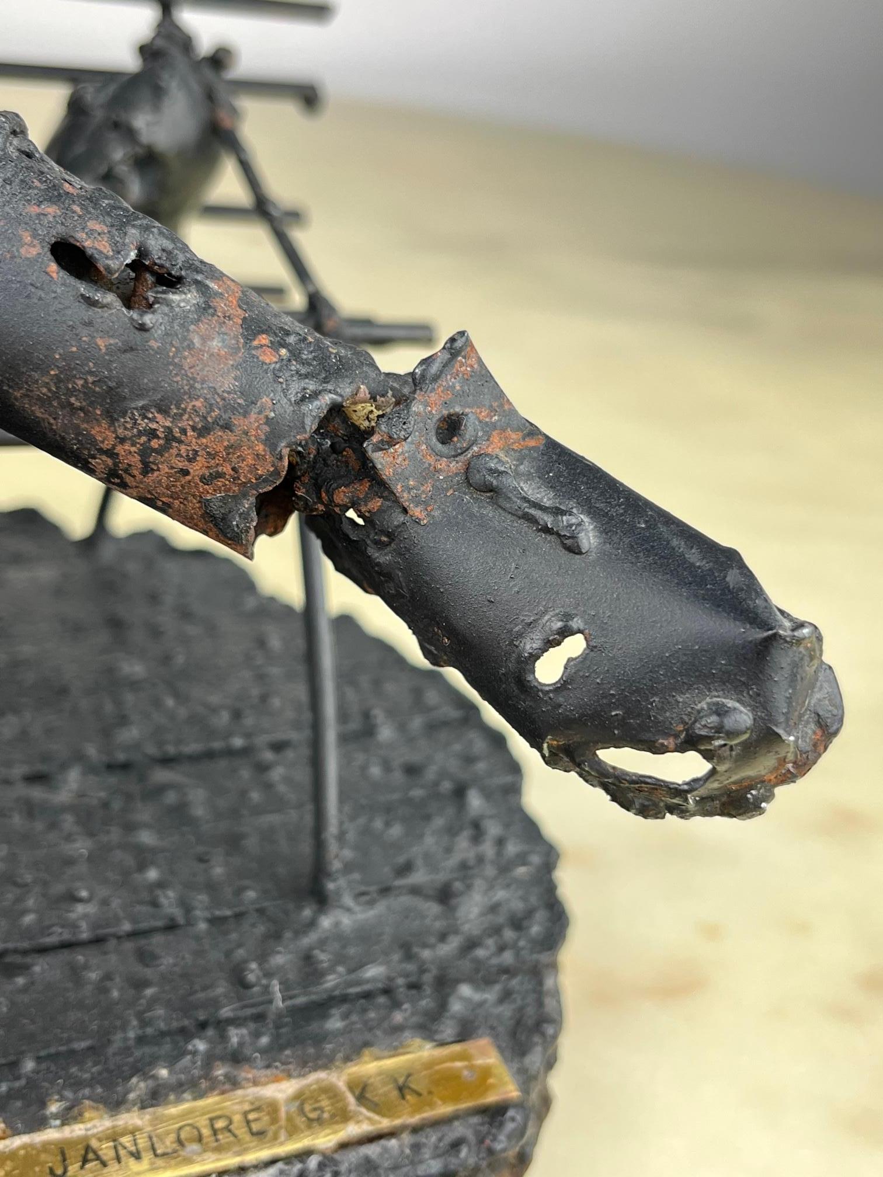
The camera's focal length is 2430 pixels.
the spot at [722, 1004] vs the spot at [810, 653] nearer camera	The spot at [810, 653]
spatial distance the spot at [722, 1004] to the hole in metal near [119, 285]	24 centimeters
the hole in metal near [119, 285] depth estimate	38 centimeters
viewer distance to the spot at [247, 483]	38 centimeters
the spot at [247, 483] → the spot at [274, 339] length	2 centimeters
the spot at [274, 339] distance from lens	38 centimeters
